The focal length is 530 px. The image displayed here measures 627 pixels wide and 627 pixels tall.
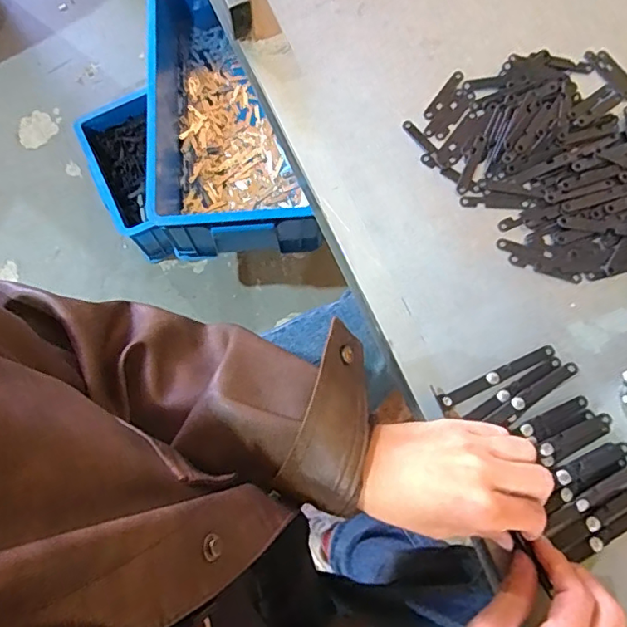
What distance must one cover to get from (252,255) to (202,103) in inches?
14.20

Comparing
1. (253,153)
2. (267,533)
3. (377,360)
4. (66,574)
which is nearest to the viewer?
(66,574)

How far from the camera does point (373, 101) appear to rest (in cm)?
43.0

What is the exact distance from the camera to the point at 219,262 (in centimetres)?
124.4

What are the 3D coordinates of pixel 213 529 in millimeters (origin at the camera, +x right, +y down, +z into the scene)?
(-44, 93, 238)

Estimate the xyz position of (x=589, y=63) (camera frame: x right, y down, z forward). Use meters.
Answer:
(0.228, -0.208, 0.442)

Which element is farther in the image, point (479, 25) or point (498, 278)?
point (479, 25)

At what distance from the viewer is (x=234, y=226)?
0.83 meters

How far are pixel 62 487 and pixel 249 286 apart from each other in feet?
3.47

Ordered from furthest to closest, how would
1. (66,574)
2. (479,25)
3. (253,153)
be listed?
(253,153) → (479,25) → (66,574)

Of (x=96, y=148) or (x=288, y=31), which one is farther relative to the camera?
(x=96, y=148)

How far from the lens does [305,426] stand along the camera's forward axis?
0.31 metres

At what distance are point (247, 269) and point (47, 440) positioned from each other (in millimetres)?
1053

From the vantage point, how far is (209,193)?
103.0 cm

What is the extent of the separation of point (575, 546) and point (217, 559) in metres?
0.25

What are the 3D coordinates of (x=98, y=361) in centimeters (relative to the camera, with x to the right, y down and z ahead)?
(-13.6, 3.0, 32.9)

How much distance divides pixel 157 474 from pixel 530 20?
45.9cm

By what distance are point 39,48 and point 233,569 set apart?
156.8 cm

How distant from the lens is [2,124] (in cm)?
129.1

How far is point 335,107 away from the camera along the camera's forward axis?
16.83 inches

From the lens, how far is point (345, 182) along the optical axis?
41.5 centimetres

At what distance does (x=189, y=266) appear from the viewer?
1.24 meters

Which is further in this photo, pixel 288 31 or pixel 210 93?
pixel 210 93
